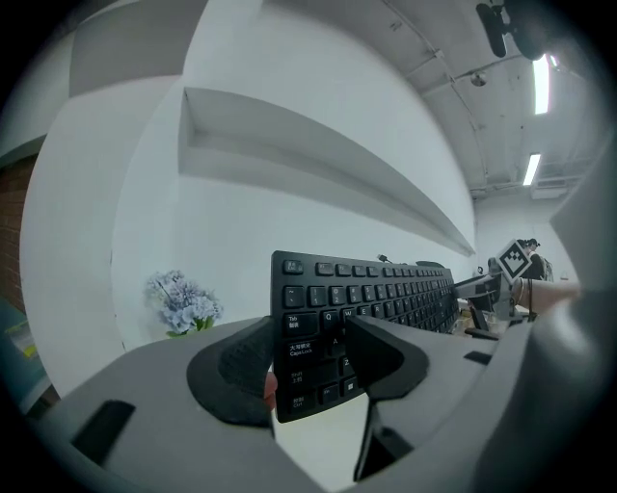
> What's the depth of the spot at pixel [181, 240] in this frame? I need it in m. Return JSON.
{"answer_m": 0.301}
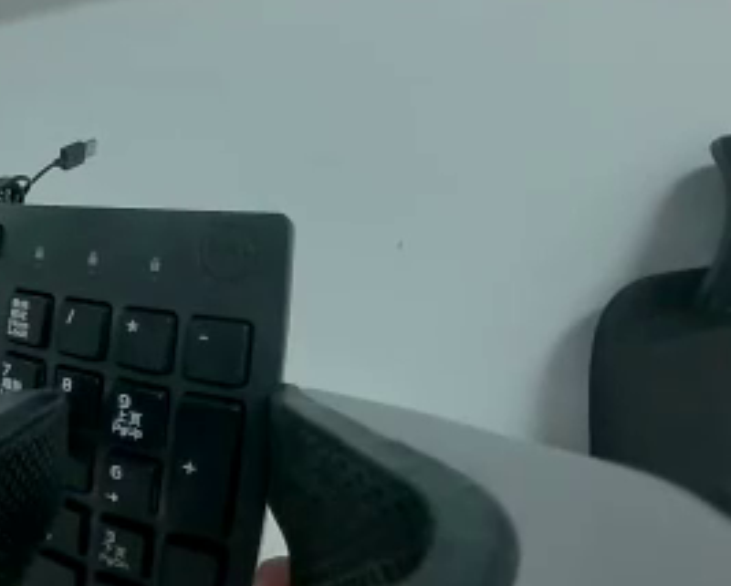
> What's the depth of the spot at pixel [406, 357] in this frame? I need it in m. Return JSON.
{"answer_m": 0.500}
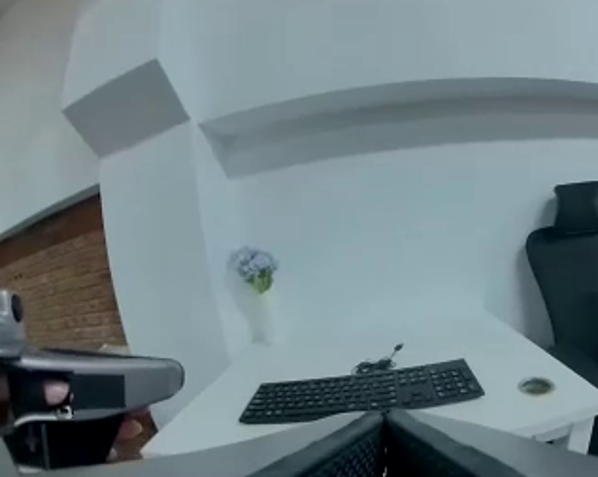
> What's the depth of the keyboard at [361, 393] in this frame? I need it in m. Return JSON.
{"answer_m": 0.472}
